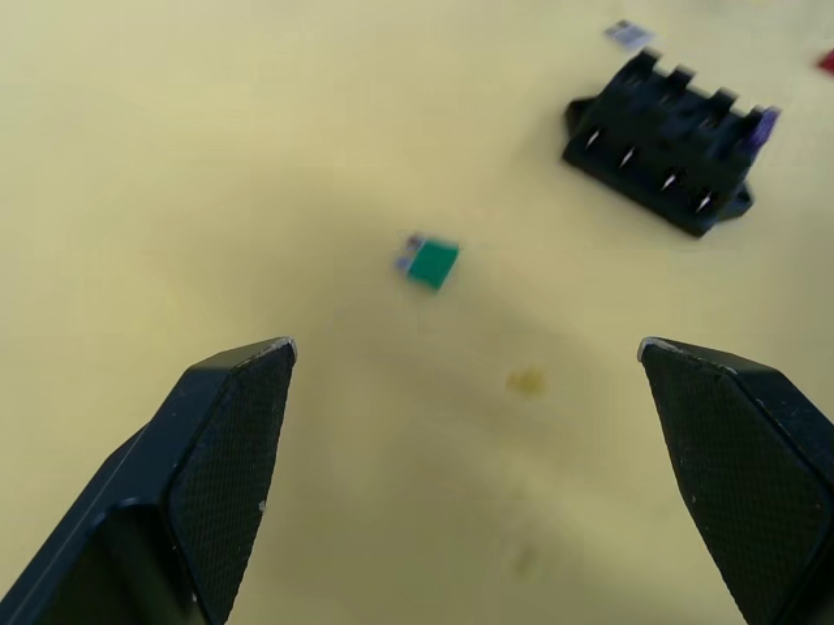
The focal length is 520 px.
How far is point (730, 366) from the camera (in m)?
0.077
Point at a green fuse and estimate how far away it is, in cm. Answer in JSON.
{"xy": [430, 261], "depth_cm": 16.8}
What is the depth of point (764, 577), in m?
0.067
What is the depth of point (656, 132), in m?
0.187
